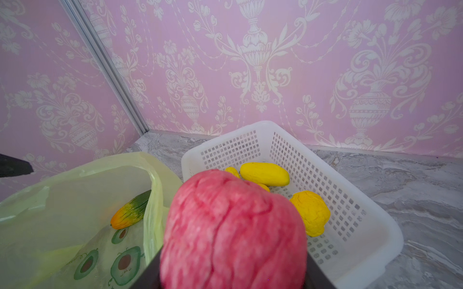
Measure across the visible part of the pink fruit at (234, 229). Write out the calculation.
Actual span ≈ 5.5 cm
Edge pixels: (165, 229), (304, 229)
Span in the image = 304 − 165 = 139 px
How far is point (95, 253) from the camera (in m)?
0.372
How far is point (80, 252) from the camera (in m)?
0.379
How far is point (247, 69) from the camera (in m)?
0.463
